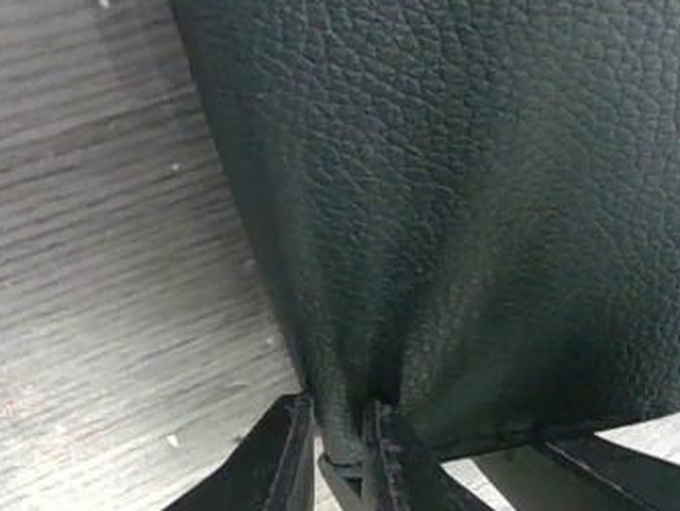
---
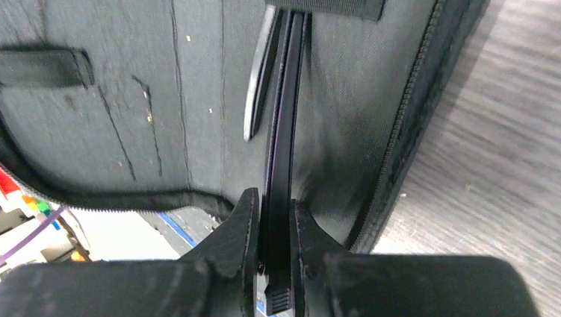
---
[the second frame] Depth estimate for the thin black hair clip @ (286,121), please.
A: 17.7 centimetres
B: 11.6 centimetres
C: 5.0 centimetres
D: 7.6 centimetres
B
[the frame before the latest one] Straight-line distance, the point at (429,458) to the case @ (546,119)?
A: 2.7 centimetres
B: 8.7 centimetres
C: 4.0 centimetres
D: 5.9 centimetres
D
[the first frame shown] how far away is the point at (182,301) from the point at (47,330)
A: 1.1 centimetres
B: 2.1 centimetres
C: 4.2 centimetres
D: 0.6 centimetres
B
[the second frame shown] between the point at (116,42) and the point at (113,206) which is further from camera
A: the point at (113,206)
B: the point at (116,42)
A
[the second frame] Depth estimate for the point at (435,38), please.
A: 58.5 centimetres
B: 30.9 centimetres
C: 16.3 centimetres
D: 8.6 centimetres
D
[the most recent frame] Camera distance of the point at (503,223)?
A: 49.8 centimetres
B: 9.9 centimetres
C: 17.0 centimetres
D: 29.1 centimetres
B
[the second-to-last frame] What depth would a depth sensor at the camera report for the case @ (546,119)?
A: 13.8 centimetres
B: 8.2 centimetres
A
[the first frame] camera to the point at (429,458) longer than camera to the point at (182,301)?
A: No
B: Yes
A
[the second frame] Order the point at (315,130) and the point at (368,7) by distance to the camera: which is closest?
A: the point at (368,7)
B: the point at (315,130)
A
